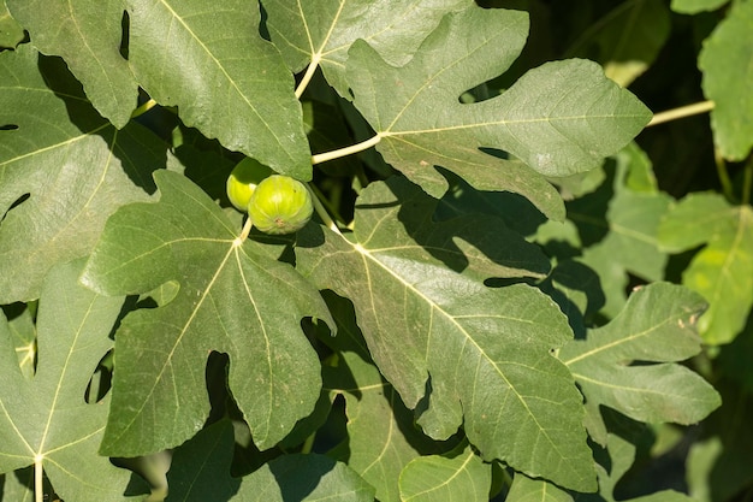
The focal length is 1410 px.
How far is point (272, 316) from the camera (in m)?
0.675
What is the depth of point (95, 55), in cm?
66.9
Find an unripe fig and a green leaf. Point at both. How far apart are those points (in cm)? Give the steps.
Unripe fig: pixel (280, 205), depth ≈ 67.9 cm
Green leaf: pixel (457, 330), depth ≈ 71.8 cm
Offset in the image plane ≈ 10.7 cm
Depth offset = 71.8 - 67.9 = 3.9 cm
Total distance = √(offset in the image plane² + depth offset²) = √(10.7² + 3.9²) = 11.4 cm
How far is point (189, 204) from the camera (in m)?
0.681
